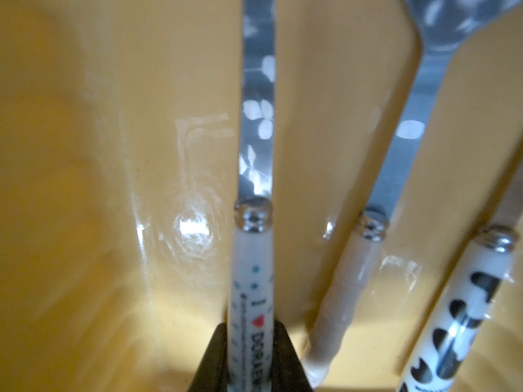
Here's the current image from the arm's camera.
Prompt: Measure the sideways offset of the cow-patterned utensil at x=442, y=347 from the jaws.
Response: 71 mm to the right.

